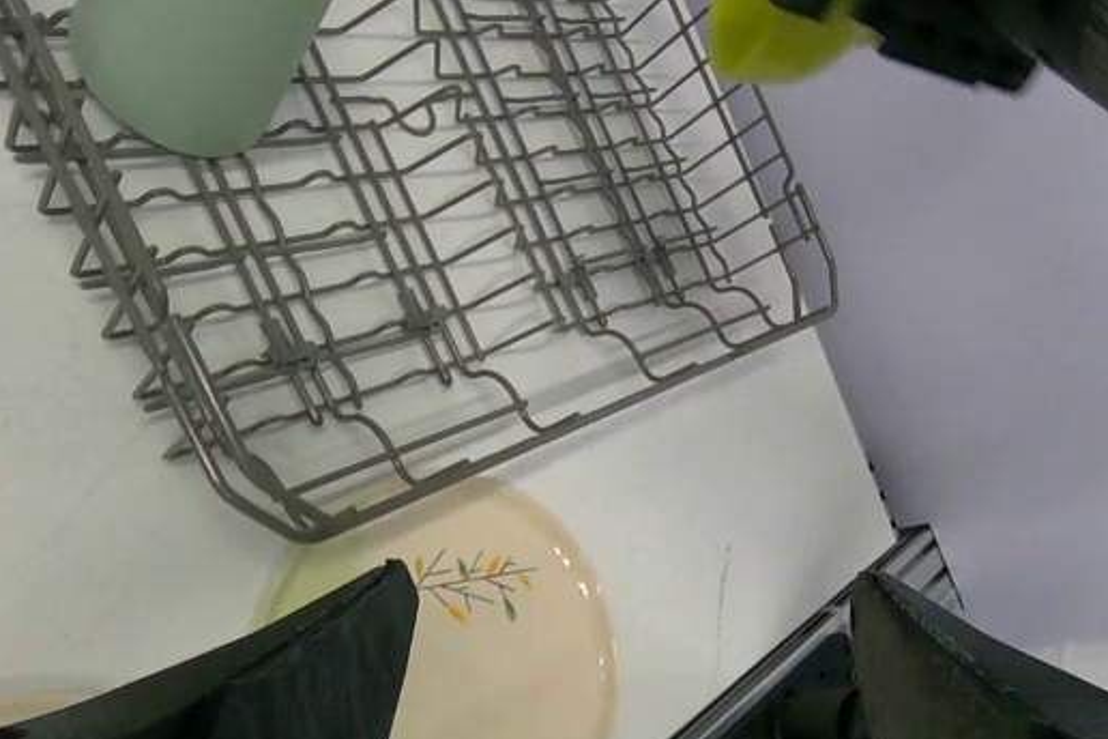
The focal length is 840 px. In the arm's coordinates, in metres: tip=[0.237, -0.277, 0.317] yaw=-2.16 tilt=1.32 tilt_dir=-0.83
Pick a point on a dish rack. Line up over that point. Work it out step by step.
Dish rack: at (505, 220)
Spot straight below the gripper: (169, 693)
Gap right in the image ~ 0.133 m
Gap up in the image ~ 0.305 m
Image right, in the arm's axes = (cos(yaw), sin(yaw)) = (cos(-2.16), sin(-2.16)) = (-0.556, -0.831)
Image up, in the arm's axes = (-sin(yaw), cos(yaw)) = (0.831, -0.556)
Move = gap right * image right + gap up * image up = 0.133 * (-0.556, -0.831) + 0.305 * (0.831, -0.556) = (0.180, -0.280) m
Goal = tip + move = (0.237, -0.277) + (0.180, -0.280) = (0.417, -0.557) m
Distance to move = sqrt(0.180**2 + (-0.280)**2) = 0.333 m
Lined up before the move (within 0.02 m)? 0.333 >= 0.02, so no
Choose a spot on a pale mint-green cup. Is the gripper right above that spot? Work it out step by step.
Pale mint-green cup: at (190, 50)
Spot straight below the gripper: (169, 693)
Gap right in the image ~ -0.062 m (as if seen from straight overhead; perspective puts the point's pixel right of the landing spot)
Gap up in the image ~ 0.252 m
Image right, in the arm's axes = (cos(yaw), sin(yaw)) = (cos(-2.16), sin(-2.16)) = (-0.556, -0.831)
Image up, in the arm's axes = (-sin(yaw), cos(yaw)) = (0.831, -0.556)
Move = gap right * image right + gap up * image up = -0.062 * (-0.556, -0.831) + 0.252 * (0.831, -0.556) = (0.244, -0.089) m
Goal = tip + move = (0.237, -0.277) + (0.244, -0.089) = (0.481, -0.366) m
Distance to move = sqrt(0.244**2 + (-0.089)**2) = 0.260 m
Lined up (within 0.02 m)? 0.260 >= 0.02, so no
